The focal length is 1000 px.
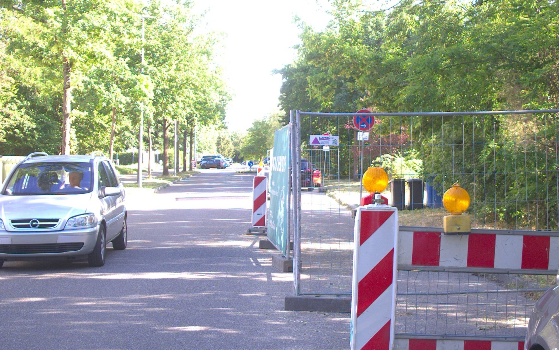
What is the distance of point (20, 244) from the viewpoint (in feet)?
46.0

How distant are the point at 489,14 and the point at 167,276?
8.78 metres

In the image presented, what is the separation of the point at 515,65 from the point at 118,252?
709 centimetres

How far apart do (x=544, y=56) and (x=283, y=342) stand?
8281 millimetres

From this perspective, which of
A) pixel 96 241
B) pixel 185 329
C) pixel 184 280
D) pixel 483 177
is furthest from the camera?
pixel 483 177

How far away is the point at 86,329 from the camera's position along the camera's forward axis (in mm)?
8980

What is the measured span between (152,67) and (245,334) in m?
38.3

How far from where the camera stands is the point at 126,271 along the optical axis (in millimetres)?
13773

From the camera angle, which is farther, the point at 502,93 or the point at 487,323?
the point at 502,93

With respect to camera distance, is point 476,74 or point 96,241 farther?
point 476,74

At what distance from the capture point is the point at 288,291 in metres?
11.6

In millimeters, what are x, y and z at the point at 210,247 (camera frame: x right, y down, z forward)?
(-1143, 1291, 17067)

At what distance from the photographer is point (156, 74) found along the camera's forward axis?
46.1 metres

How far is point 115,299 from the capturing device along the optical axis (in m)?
11.0

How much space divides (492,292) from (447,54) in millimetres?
7049

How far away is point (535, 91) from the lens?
15877 millimetres

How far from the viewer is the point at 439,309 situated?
10496mm

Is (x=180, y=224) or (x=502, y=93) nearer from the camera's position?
(x=502, y=93)

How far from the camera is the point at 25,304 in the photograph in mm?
10702

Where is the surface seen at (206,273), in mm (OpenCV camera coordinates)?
(-942, 1347, 13298)

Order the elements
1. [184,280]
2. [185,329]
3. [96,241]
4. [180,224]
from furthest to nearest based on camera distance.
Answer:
[180,224]
[96,241]
[184,280]
[185,329]

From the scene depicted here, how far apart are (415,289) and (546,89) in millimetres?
3899

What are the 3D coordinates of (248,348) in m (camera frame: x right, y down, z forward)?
(-0.24, 1.43, 8.12)
